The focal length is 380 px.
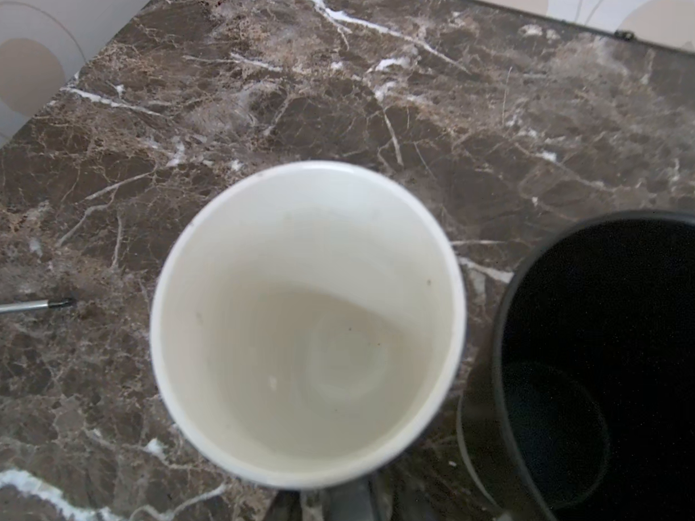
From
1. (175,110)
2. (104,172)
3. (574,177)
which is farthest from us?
(175,110)

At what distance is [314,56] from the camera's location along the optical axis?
0.976ft

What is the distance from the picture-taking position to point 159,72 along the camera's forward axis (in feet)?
0.996

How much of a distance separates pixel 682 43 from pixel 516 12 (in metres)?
0.124

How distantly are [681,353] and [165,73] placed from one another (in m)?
0.348

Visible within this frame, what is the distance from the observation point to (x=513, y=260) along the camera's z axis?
0.689ft

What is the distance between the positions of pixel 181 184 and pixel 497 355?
9.04 inches

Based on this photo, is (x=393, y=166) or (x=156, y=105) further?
(x=156, y=105)

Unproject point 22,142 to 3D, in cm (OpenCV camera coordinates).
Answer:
(-23.6, -7.9, 28.3)

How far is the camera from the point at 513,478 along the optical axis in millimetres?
81

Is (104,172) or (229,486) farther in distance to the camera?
(104,172)

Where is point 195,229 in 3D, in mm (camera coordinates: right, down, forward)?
(-43, -8, 107)

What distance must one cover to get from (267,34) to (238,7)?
0.150 feet

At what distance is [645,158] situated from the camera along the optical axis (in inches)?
9.15

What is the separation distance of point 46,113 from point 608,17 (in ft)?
1.434

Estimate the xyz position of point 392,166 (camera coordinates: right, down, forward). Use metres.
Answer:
(0.028, -0.055, 0.245)

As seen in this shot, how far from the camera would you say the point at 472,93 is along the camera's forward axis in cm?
26.7

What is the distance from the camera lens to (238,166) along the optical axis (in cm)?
25.6

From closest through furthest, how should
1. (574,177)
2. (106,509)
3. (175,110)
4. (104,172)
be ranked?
(106,509), (574,177), (104,172), (175,110)

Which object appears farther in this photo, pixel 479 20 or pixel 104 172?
pixel 479 20

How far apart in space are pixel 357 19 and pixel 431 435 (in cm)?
29.1

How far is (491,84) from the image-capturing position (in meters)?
0.269

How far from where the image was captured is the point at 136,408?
190 mm
